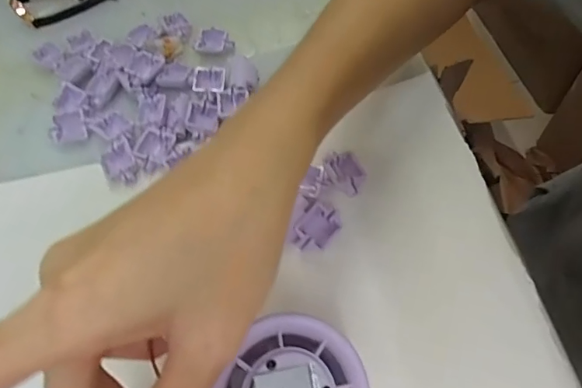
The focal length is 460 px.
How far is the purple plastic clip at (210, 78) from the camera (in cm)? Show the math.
Endpoints: (192, 80), (226, 80)
True span ≈ 2.2 cm
Apparent span = 226 - 192 = 34 px
Distance = focal length · true span / apparent span = 460 · 2.2 / 34 = 29.8 cm
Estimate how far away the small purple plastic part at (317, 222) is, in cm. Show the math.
Endpoints: (302, 194), (302, 250)
True span ≈ 3.0 cm
Apparent span = 250 - 194 = 56 px
Distance = focal length · true span / apparent span = 460 · 3.0 / 56 = 24.6 cm
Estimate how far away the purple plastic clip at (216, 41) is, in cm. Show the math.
Endpoints: (194, 44), (234, 44)
True span ≈ 2.9 cm
Apparent span = 234 - 194 = 40 px
Distance = focal length · true span / apparent span = 460 · 2.9 / 40 = 33.4 cm
